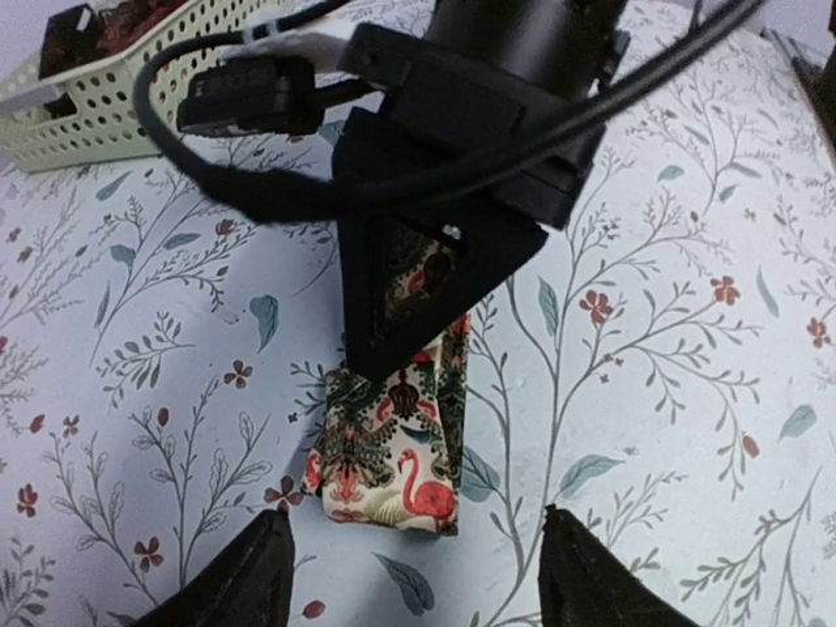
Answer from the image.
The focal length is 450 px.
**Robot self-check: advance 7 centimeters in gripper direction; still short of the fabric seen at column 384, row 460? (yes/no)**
No.

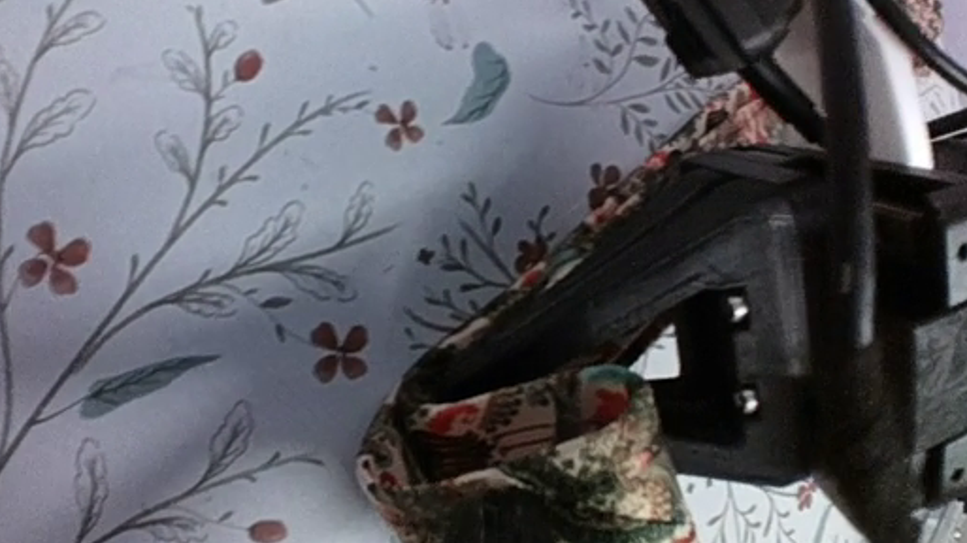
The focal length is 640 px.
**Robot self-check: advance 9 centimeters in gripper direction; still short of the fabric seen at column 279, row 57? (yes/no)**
No.

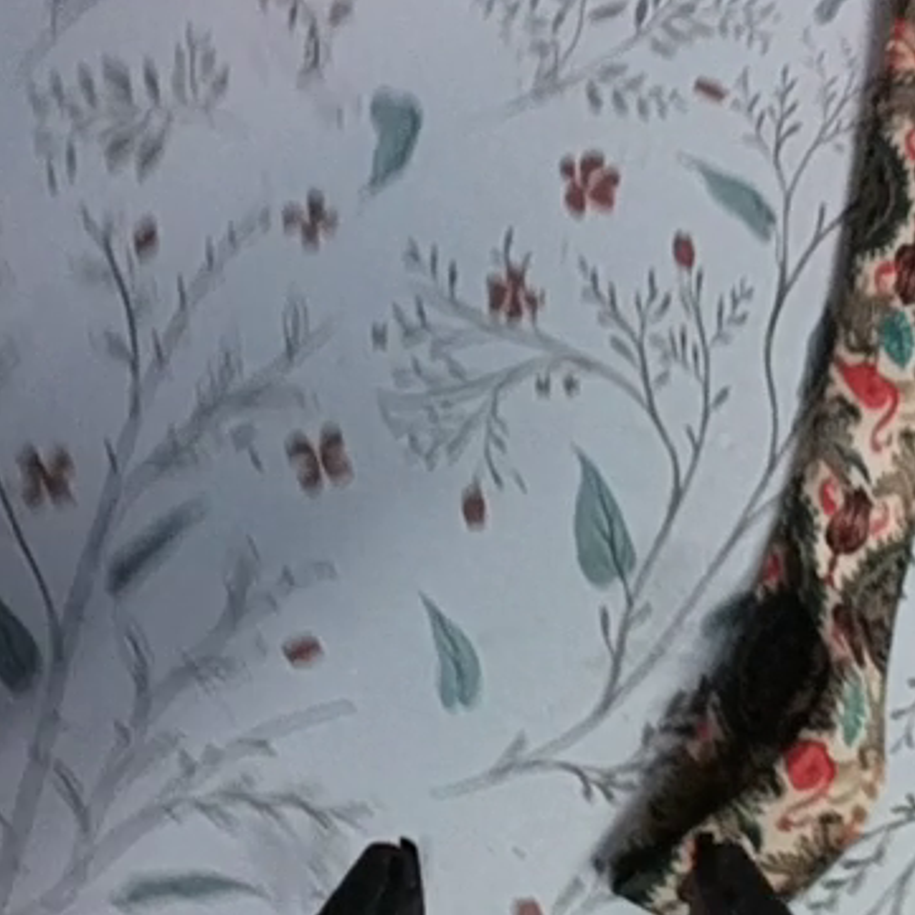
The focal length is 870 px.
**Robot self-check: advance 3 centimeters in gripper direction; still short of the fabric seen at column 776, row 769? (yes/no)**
Yes.

